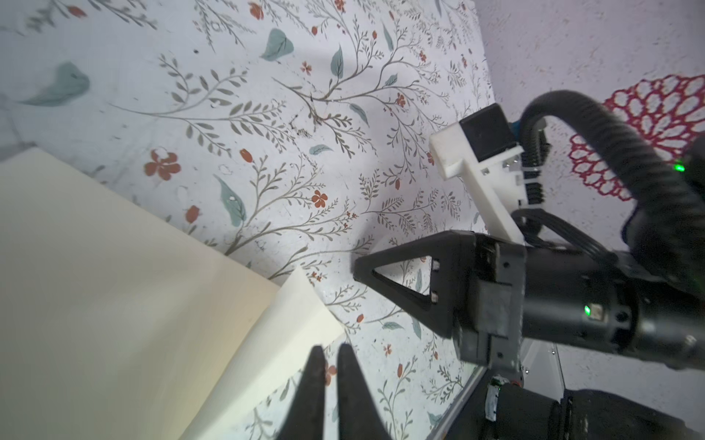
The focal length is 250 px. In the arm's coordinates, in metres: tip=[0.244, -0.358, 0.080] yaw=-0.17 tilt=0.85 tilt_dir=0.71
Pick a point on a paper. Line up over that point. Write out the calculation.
Paper: at (130, 312)
Where the gripper would land: (254, 319)
Offset right in the image ≈ -0.063 m
Offset up in the image ≈ 0.011 m
Image right, in the arm's axes = (cos(yaw), sin(yaw)) = (cos(-0.17), sin(-0.17)) = (0.986, -0.169)
Image up, in the arm's axes = (-sin(yaw), cos(yaw)) = (0.169, 0.986)
Move = offset right × image right + offset up × image up = -0.063 × (0.986, -0.169) + 0.011 × (0.169, 0.986) = (-0.060, 0.021) m
Target = tip + move = (0.244, -0.358) + (-0.060, 0.021) = (0.184, -0.337) m
Length of the move = √((-0.060)² + 0.021²) = 0.064 m
Already lined up (within 0.02 m)? 0.064 ≥ 0.02, so no
